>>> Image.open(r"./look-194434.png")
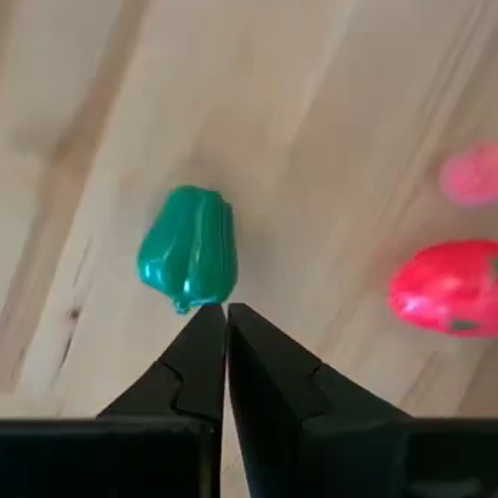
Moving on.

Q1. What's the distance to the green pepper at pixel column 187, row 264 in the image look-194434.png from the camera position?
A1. I'd estimate 20.5 centimeters.

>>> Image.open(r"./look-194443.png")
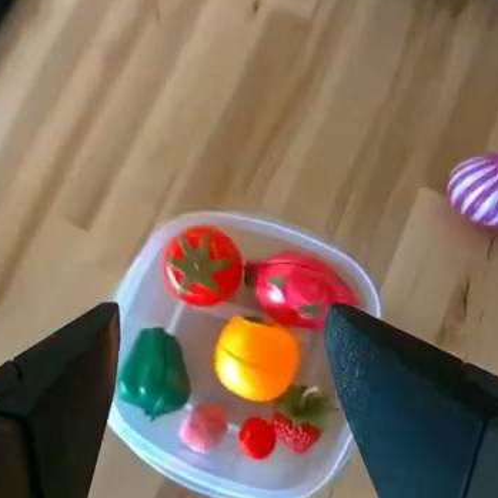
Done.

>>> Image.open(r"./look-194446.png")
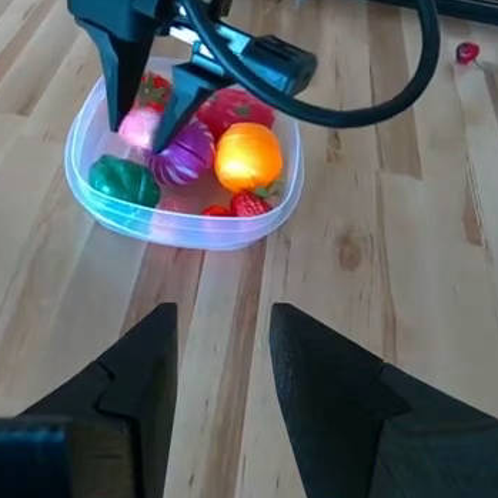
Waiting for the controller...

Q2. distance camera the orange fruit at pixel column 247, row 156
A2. Looks like 32.6 centimeters.

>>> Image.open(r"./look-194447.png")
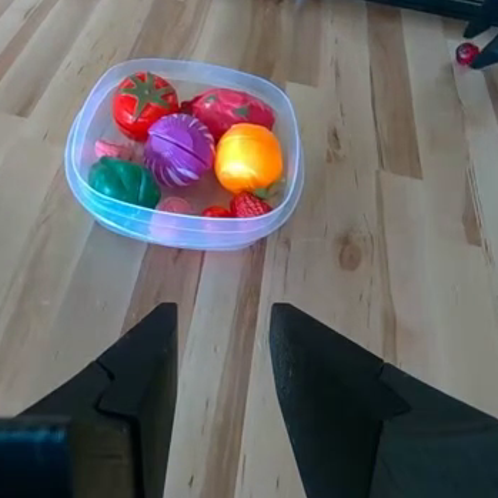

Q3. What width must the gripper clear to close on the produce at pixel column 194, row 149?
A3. Maybe 4.9 centimeters.

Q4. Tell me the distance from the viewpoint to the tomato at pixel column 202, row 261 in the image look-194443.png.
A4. Roughly 29.1 centimeters.

